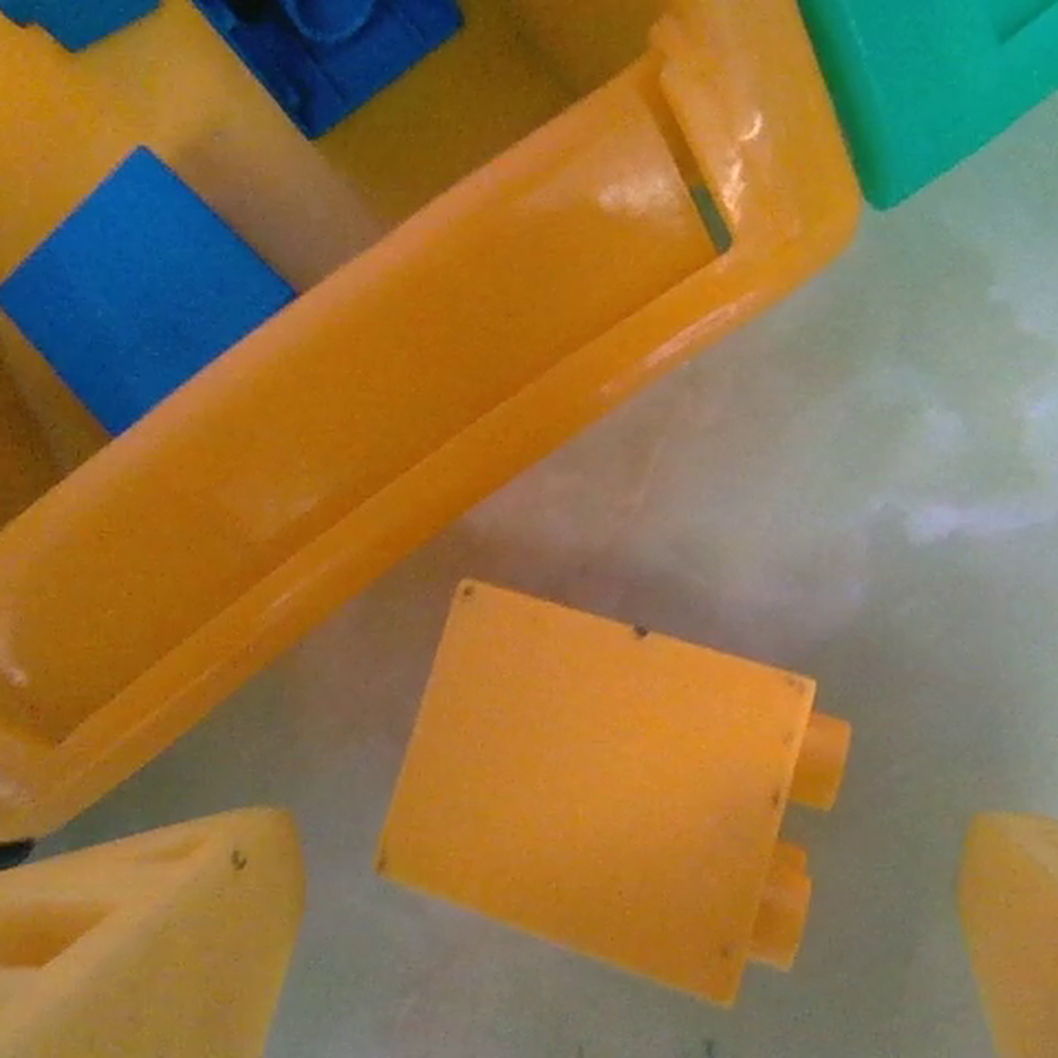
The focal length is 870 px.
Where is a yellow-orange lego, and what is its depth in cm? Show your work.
Position in the image: (607, 781)
Opposite edges: (411, 736), (775, 843)
Span in pixels = √((775 - 411)² + (843 - 736)²) = 379 px
Real span ≈ 3.8 cm
Depth = focal length · real span / span in pixels = 870 · 3.8 / 379 = 8.7 cm
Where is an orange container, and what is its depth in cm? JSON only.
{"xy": [466, 375], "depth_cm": 8.9}
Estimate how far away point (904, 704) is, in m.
0.11
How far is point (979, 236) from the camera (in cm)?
12.0
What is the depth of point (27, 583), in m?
0.09
